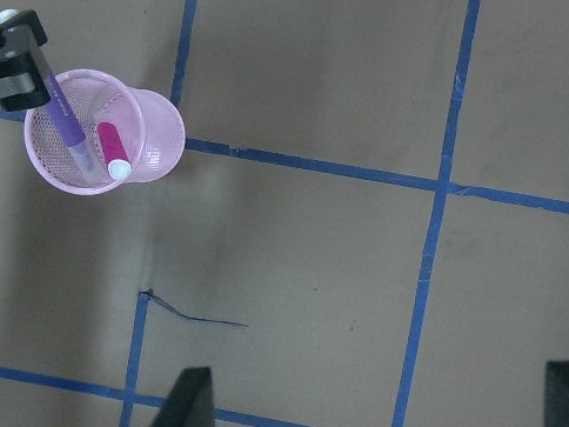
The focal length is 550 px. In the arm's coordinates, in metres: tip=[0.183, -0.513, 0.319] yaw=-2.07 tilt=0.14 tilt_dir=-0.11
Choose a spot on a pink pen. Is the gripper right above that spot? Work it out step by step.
Pink pen: pixel (116, 161)
Going straight down, the gripper lands at: (370, 250)
Gap right in the image: about -0.173 m
Gap up in the image: about 0.078 m
Image right, in the arm's axes = (cos(yaw), sin(yaw)) = (cos(-2.07), sin(-2.07)) = (-0.479, -0.878)
Image up, in the arm's axes = (-sin(yaw), cos(yaw)) = (0.878, -0.479)
Move = gap right * image right + gap up * image up = -0.173 * (-0.479, -0.878) + 0.078 * (0.878, -0.479) = (0.151, 0.115) m
Goal = tip + move = (0.183, -0.513) + (0.151, 0.115) = (0.334, -0.398) m
Length of the move = sqrt(0.151^2 + 0.115^2) = 0.190 m
Lined up (within 0.02 m)? 0.190 >= 0.02, so no
